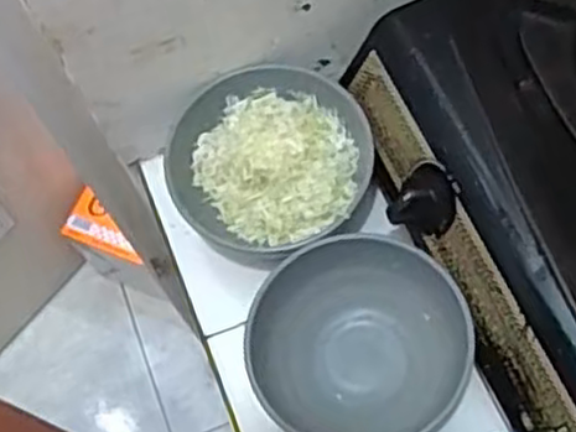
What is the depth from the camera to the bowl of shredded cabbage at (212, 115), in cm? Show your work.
Edge pixels: (163, 160), (375, 160)
True size parallel to the image plane ≈ 17.1 cm
Apparent size = 375 - 163 = 212 px
Focal length ≈ 870 px
Depth = focal length × true size / apparent size = 870 × 17.1 / 212 = 70.2 cm
